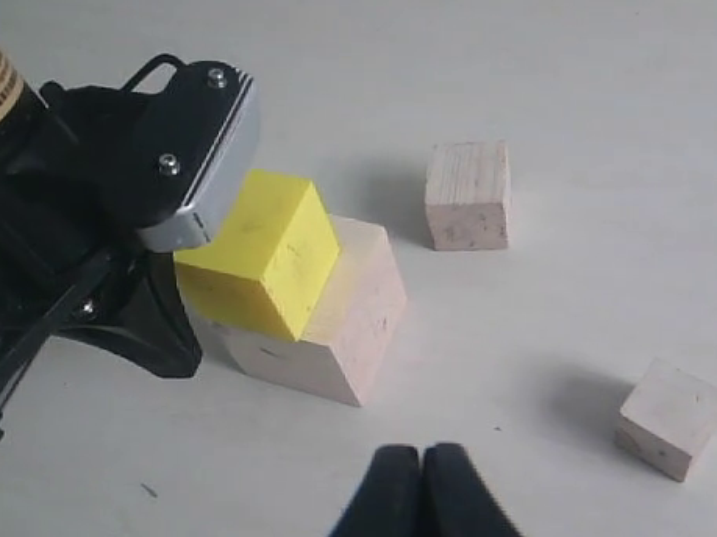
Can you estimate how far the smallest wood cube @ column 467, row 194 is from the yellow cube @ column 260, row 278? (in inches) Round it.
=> approximately 7 inches
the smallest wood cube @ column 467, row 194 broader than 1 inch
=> yes
